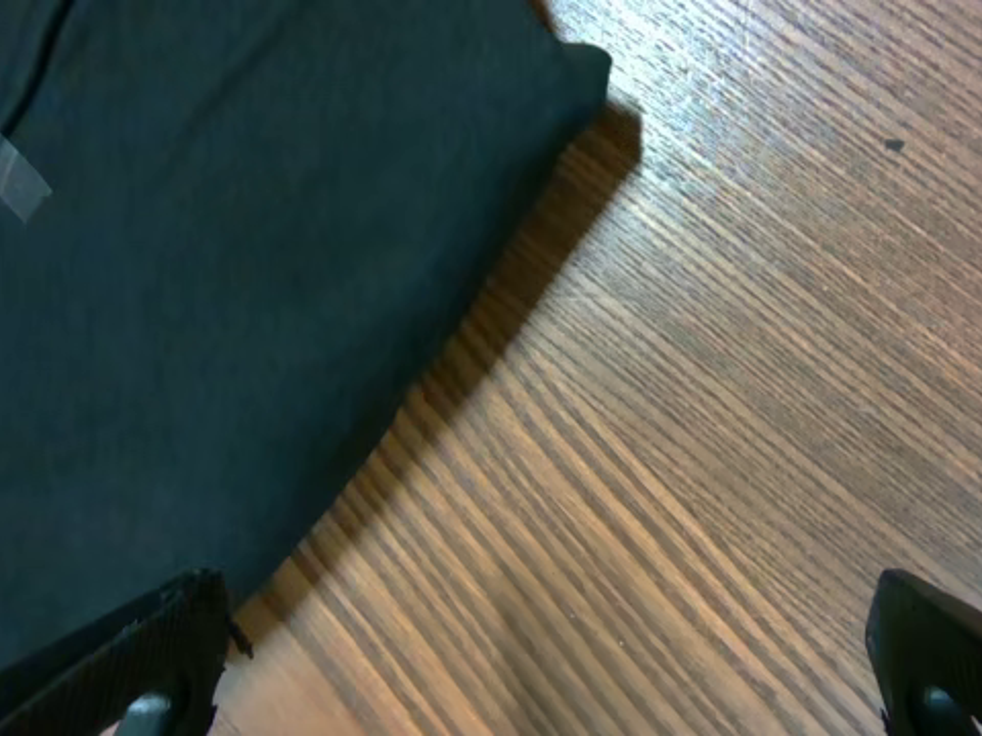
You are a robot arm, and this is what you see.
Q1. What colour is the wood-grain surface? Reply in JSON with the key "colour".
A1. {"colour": "brown"}

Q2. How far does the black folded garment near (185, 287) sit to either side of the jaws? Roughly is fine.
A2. Left 10 cm

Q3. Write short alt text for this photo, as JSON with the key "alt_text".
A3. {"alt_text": "Dark fabric lying on a wood-grain surface, with black gripper fingers at the lower corners"}

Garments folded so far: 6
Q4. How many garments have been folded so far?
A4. 6 garments

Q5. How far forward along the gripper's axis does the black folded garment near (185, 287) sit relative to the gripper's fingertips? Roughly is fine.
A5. 11 cm

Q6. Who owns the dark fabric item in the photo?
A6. Can't tell from the photo

